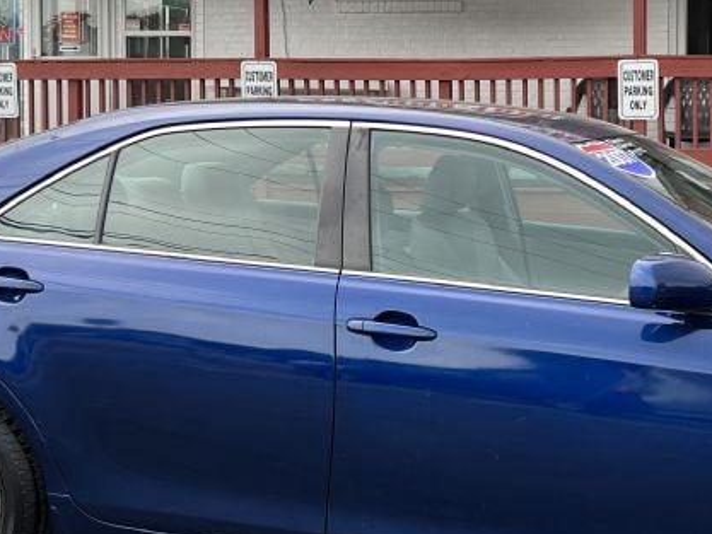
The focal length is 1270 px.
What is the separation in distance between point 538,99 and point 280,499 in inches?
278

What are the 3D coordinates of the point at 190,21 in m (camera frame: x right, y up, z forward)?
(-1.62, 2.43, 12.72)

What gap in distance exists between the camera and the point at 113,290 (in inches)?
146

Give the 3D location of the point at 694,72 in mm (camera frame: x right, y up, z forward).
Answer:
(2507, 1442, 9169)

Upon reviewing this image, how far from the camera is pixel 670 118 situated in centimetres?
1023

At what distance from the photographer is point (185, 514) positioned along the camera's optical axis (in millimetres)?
3672

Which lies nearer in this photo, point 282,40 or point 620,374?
point 620,374

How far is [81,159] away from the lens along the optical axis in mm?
3948

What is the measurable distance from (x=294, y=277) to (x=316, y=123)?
47 cm

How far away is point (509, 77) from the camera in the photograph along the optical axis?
31.8ft

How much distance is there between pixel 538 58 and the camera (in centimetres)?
1016

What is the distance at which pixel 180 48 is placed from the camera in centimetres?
1281

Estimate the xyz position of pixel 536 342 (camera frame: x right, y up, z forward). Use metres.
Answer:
(0.46, -0.19, 3.22)

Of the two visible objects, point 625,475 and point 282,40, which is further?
point 282,40

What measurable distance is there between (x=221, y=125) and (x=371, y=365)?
3.09 feet

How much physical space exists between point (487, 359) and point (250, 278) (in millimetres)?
734

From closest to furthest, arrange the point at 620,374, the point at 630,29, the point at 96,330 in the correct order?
the point at 620,374, the point at 96,330, the point at 630,29

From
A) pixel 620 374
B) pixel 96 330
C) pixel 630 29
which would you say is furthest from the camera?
pixel 630 29

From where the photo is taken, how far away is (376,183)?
3.59 meters

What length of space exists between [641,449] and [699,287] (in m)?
0.42

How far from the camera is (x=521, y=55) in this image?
11.3m

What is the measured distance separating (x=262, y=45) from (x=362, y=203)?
7.56m

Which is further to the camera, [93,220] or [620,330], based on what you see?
[93,220]
